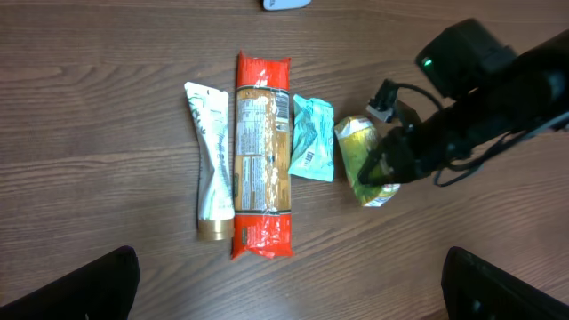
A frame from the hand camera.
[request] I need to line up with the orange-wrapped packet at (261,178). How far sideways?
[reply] Left 3.3 cm.
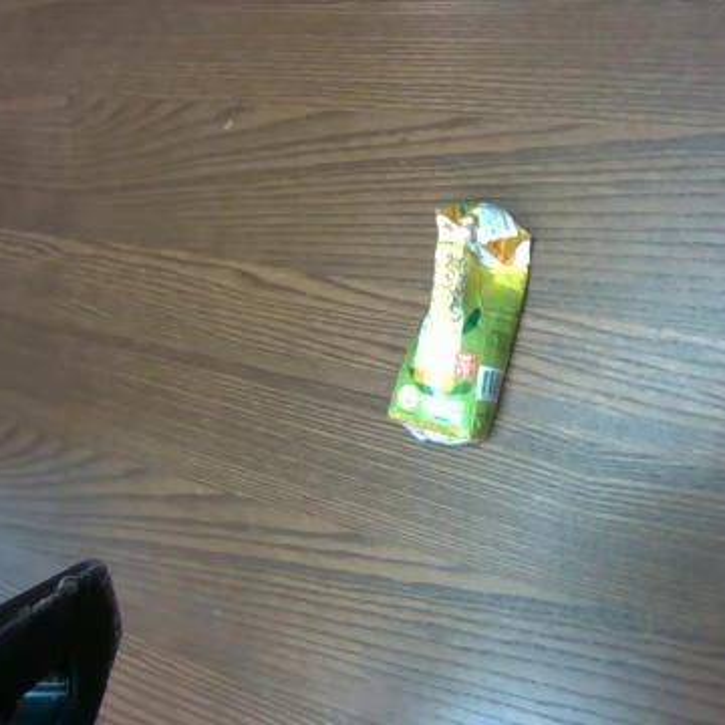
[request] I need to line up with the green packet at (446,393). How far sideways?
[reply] Right 0.8 cm.
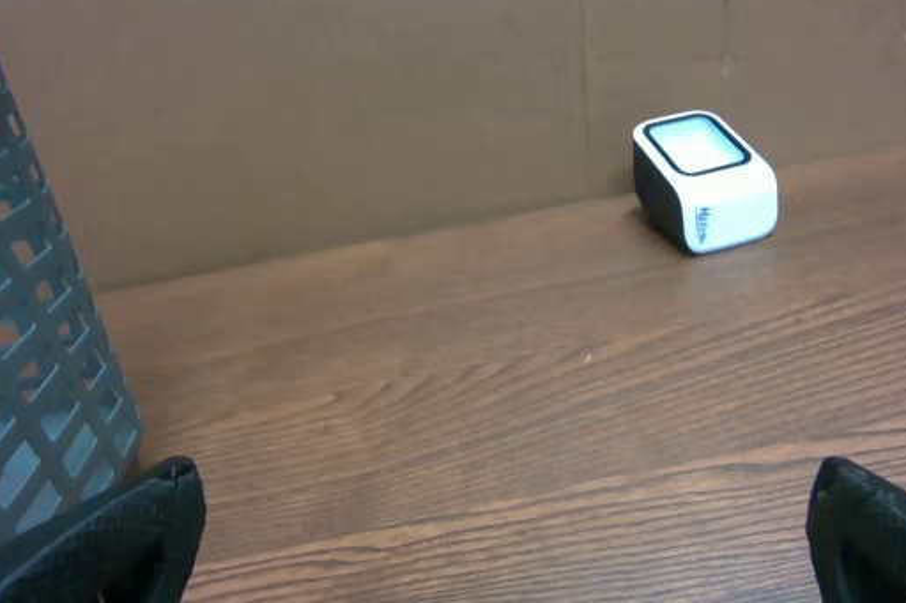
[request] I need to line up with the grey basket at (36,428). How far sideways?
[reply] Left 19.6 cm.
